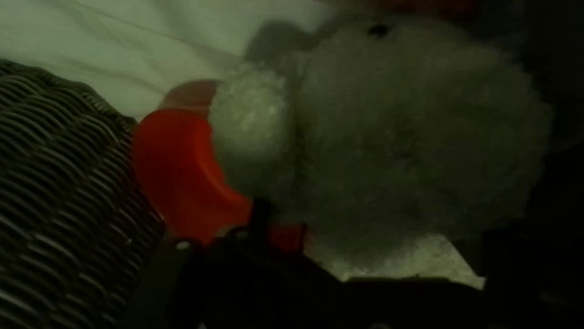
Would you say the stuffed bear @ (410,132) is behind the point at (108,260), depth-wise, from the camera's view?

no

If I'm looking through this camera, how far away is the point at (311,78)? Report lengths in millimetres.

114 millimetres

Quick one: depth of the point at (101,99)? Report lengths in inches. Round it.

9 inches

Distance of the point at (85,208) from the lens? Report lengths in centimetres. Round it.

18 centimetres

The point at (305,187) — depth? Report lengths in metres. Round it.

0.13 metres

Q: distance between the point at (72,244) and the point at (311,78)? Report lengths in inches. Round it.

6 inches

